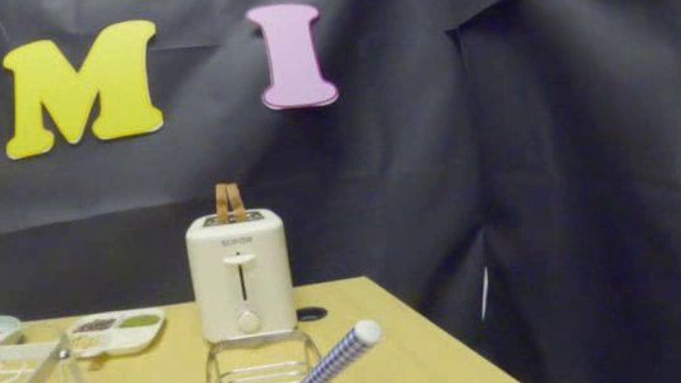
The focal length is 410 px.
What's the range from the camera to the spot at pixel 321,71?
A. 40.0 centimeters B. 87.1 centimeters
B

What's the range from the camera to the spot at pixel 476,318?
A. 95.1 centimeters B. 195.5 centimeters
A

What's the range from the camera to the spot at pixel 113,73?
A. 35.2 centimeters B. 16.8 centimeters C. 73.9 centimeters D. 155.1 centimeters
C

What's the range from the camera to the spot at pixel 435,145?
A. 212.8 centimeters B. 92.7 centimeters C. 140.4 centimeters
B

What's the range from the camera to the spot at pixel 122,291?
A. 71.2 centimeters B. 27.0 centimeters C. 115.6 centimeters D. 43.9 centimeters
A

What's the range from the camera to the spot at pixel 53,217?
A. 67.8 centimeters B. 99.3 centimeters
A

